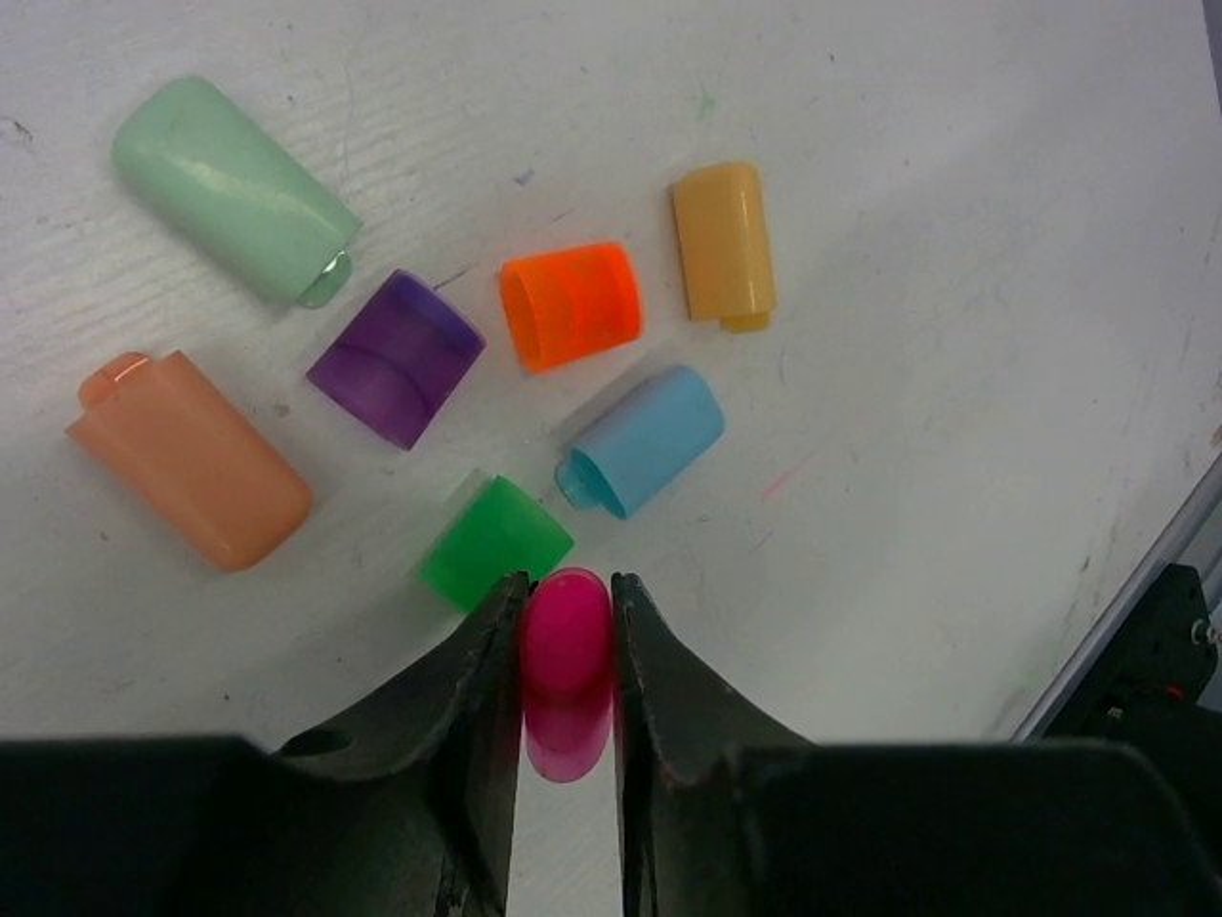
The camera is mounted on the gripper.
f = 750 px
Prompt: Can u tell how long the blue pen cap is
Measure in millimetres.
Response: Estimated 47 millimetres.

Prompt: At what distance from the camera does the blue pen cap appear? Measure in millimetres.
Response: Maybe 190 millimetres.

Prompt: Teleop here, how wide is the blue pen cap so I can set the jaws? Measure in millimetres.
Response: roughly 24 millimetres

